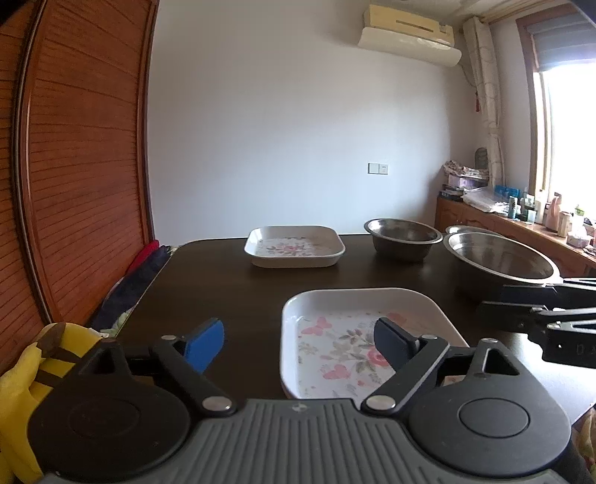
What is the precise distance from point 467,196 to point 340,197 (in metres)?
0.94

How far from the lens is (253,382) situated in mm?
179

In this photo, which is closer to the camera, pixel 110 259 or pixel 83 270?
pixel 83 270

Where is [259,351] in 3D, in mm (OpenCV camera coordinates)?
(-33, 77, 210)

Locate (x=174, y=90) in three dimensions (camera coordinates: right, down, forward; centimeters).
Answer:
(-93.8, -123.4, 162.6)

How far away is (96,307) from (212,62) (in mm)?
1818

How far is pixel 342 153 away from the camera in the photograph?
189.1 cm

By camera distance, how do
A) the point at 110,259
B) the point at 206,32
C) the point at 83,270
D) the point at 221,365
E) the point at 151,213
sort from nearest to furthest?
the point at 221,365, the point at 83,270, the point at 110,259, the point at 151,213, the point at 206,32

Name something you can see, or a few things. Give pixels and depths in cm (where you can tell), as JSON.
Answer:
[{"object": "large steel bowl", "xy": [499, 260], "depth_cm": 32.1}, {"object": "dark counter", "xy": [231, 282], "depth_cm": 31.9}, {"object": "small steel bowl", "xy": [402, 238]}]

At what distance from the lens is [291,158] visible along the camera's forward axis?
188.7cm

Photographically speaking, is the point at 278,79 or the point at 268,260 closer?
the point at 268,260

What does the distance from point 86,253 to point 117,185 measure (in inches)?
11.75

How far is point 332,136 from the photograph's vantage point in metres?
1.84

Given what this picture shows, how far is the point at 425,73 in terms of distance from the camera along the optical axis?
165.6 centimetres

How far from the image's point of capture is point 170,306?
0.871ft

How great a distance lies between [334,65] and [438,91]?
0.87 m

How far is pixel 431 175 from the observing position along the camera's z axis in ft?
6.45

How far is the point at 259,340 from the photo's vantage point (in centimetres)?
22.4
